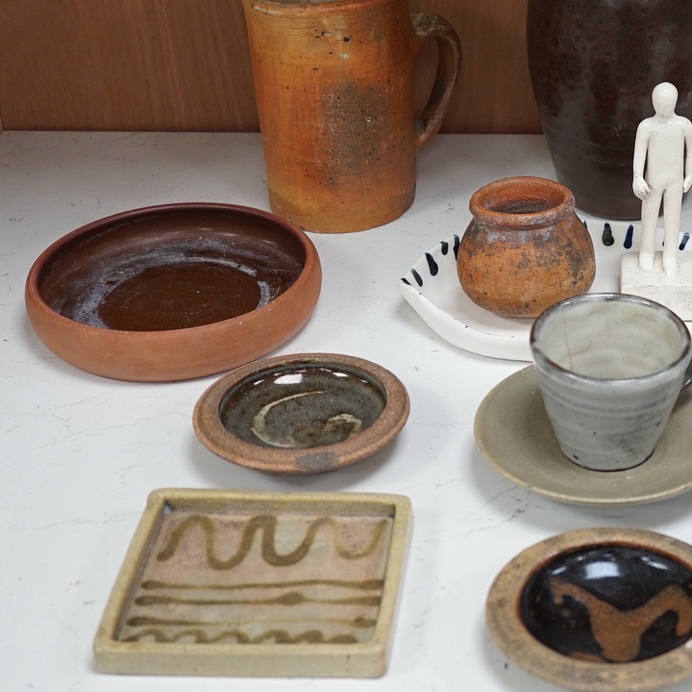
Camera distance of the pale green saucer near (577, 484)?
Answer: 1.018 m
How long is the terracotta shallow bowl near (173, 291)?
Answer: 0.172 m
Tell me the distance from the viewpoint to the tall dark brown stoneware vase near (622, 4).
Answer: 1.188 m
Give me the depth of the white oval dish near (505, 339).
Answer: 1.127 m
